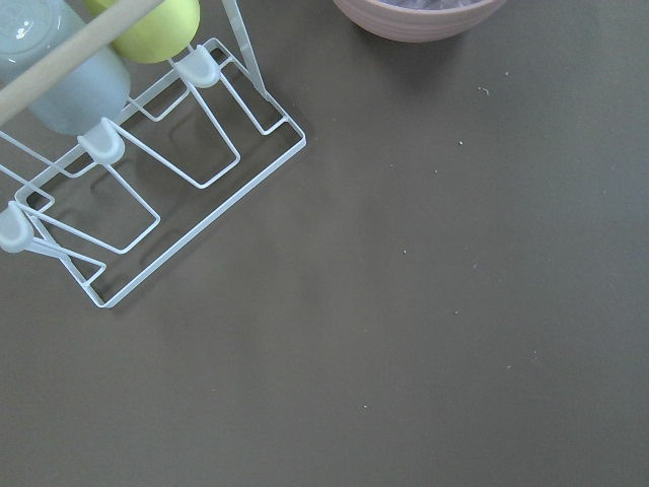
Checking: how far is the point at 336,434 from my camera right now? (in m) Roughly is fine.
0.38
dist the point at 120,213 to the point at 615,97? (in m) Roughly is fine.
0.45
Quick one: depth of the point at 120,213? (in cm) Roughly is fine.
42
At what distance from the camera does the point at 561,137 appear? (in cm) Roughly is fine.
42
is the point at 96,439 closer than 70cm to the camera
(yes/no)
yes
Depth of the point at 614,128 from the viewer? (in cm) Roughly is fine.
42
